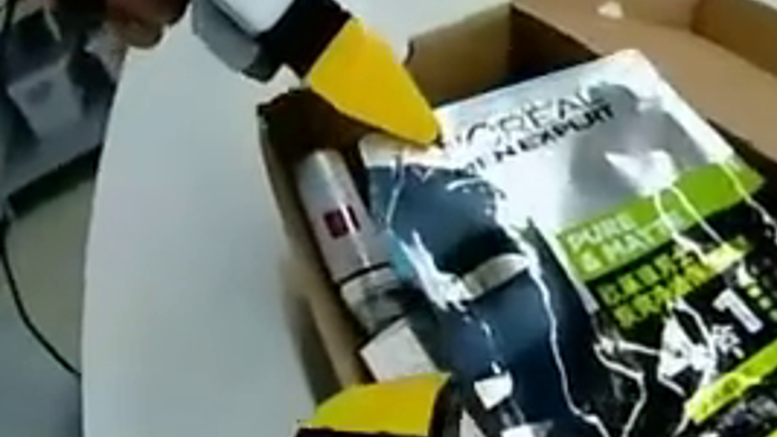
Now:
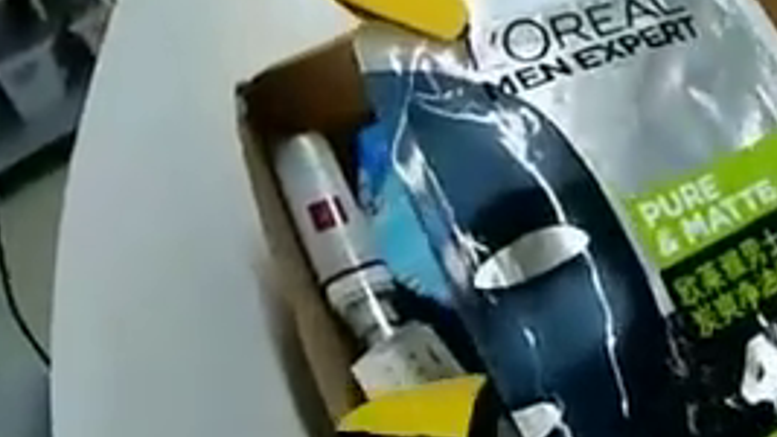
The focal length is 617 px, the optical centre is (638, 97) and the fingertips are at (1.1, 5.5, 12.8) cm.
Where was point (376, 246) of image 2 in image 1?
[386, 249]
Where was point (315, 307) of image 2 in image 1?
[329, 303]
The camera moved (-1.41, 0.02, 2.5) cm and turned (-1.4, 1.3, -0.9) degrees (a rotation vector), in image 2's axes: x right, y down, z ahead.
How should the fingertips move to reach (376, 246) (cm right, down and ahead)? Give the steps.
Match in image 1: (386, 249)
Lens distortion: too large to triangulate
Estimated depth ≈ 23.0 cm
Right of the camera ≈ -10.6 cm
Down from the camera ≈ 6.0 cm
From the fingertips = (right, down, depth) − fingertips = (-10.6, 6.0, 23.0) − (1.1, 5.5, 12.8) = (-11.7, 0.5, 10.2) cm
Would closing now pinch that exact spot? no
